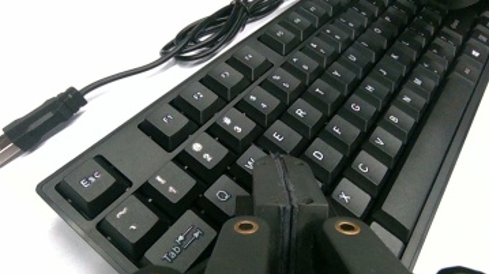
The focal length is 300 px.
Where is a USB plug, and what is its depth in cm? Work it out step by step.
Pixel: (26, 131)
Edges: (26, 116), (41, 140)
Size in the image = √((41 - 26)² + (140 - 116)²) = 28 px
Real size ≈ 1.2 cm
Distance from the camera = focal length × real size / size in the image = 300 × 1.2 / 28 = 12.9 cm
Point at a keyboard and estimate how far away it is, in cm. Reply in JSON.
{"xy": [346, 89], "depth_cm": 15.6}
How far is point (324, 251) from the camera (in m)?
0.07
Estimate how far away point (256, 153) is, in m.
0.12
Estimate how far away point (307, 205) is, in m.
0.08
